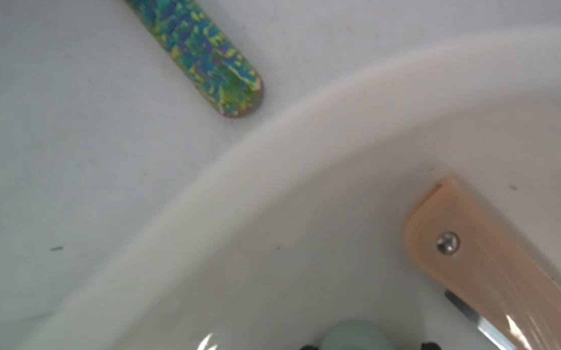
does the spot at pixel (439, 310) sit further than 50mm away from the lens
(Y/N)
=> Y.
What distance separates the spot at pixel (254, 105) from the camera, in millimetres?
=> Depth: 85mm.
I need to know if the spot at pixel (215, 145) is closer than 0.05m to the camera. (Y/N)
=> N.
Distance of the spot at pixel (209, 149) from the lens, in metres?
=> 0.090m.
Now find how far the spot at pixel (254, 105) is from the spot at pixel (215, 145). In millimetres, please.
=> Roughly 14mm.
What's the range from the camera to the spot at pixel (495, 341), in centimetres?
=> It's 8.3cm away.
